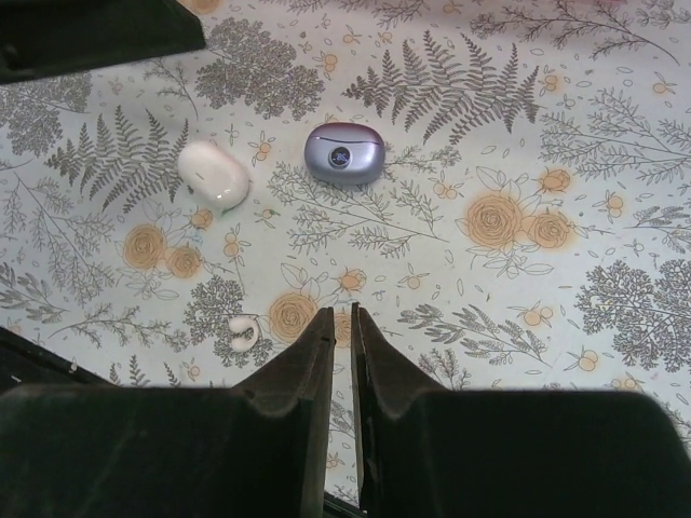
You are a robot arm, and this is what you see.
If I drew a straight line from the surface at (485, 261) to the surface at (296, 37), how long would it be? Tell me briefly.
Straight line: 0.256 m.

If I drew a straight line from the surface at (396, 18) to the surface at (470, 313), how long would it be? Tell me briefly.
Straight line: 0.258 m.

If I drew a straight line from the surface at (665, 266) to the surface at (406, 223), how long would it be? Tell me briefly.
Straight line: 0.187 m.

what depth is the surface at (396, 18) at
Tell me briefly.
I'd say 0.364 m.

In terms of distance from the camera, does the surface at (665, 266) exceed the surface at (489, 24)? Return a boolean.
False

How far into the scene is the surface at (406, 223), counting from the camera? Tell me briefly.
It's 0.333 m away.

